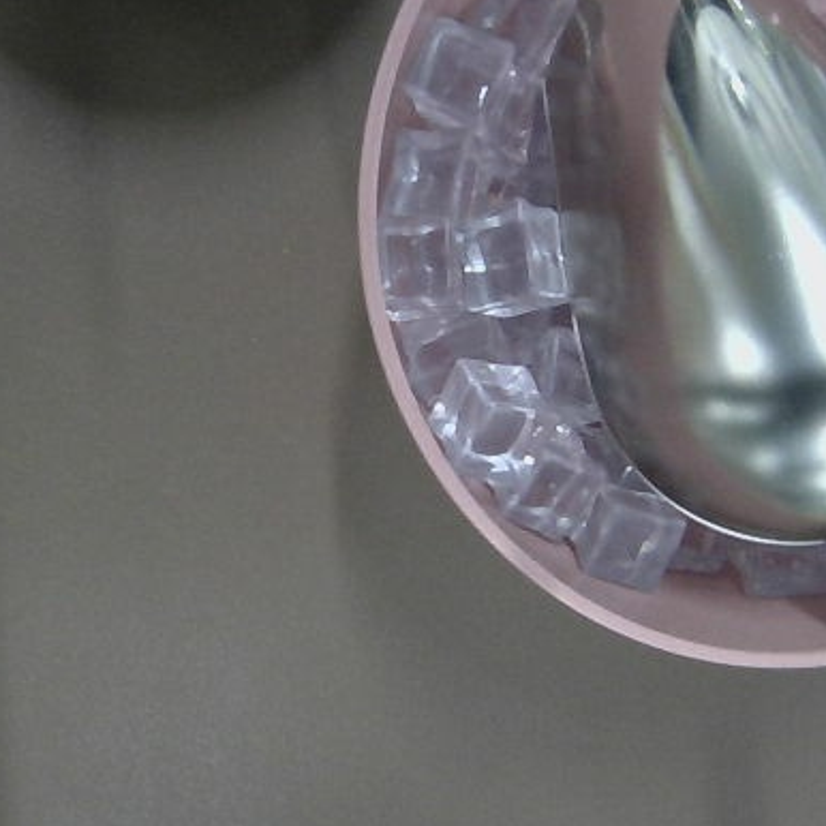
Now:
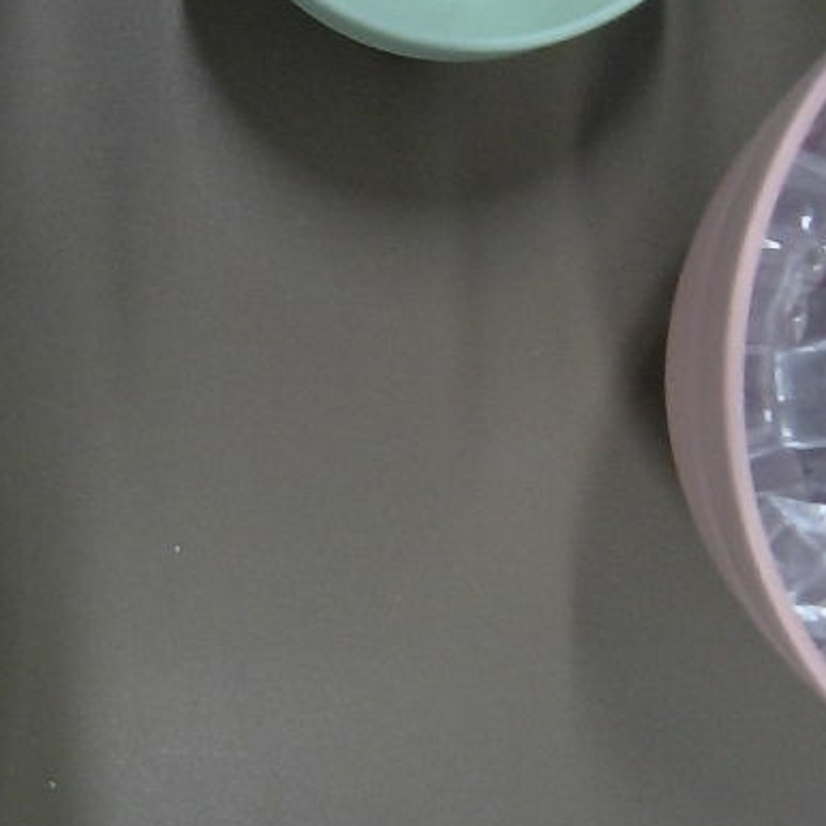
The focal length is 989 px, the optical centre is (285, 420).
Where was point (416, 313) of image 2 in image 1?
[167, 218]
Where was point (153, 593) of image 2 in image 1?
out of view
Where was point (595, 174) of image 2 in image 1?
[333, 75]
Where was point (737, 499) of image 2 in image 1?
[387, 352]
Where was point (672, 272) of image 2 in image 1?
hidden
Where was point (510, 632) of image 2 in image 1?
[279, 518]
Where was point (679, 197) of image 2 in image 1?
hidden
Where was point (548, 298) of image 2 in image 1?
[295, 197]
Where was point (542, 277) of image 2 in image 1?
[288, 177]
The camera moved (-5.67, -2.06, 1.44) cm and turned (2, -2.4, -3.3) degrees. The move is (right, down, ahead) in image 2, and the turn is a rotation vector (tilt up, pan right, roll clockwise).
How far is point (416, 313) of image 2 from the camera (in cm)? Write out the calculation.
In image 1: (167, 218)
Lens distortion: small
With the camera's turn undone = (167, 218) rotated by (-2, 2.4, 3.3) degrees = (220, 249)
Disparity in x = 220 - 416 = -196 px
Pixels from centre = 220 - 285 = -65 px
Depth = (focal length * move right - pixels from centre * move ahead) / disparity = (989 * (-5.67) - (-65) * 1.44) / (-196) = (-5607.63 - (-93.6)) / (-196) = -5514.03 / (-196) = 28.1 cm
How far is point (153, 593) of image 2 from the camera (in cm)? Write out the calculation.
In image 1: out of view, so can't triangulate
Depth: about 28.0 cm
